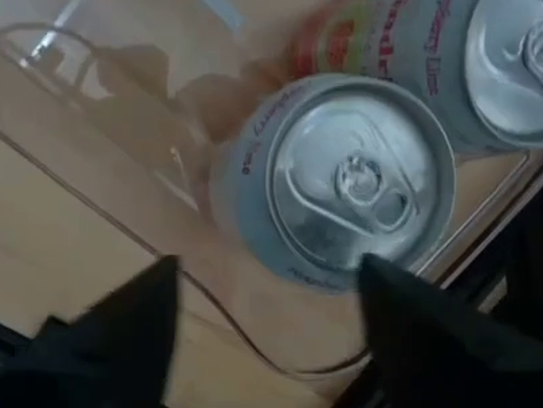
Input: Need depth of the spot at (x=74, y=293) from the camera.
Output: 9.2 in.
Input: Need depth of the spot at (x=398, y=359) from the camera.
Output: 3.5 in.
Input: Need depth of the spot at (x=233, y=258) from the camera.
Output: 10.1 in.
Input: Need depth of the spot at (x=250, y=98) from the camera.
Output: 9.1 in.
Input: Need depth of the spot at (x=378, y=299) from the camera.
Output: 3.8 in.
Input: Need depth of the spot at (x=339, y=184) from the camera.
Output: 4.6 in.
